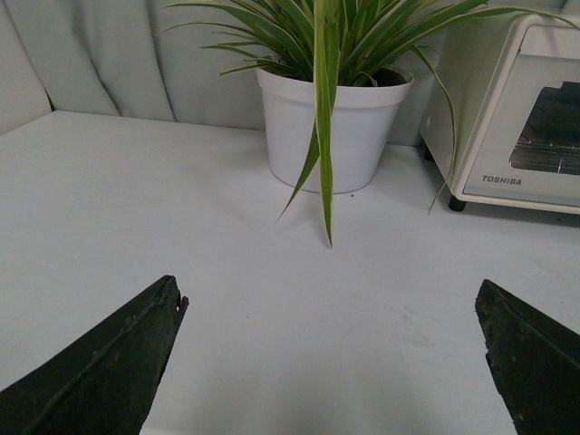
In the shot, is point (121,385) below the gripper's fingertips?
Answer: yes
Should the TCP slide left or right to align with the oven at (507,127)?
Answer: right
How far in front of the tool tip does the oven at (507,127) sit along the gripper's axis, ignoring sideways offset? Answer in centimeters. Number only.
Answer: 25.8
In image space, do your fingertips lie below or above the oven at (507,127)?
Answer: below
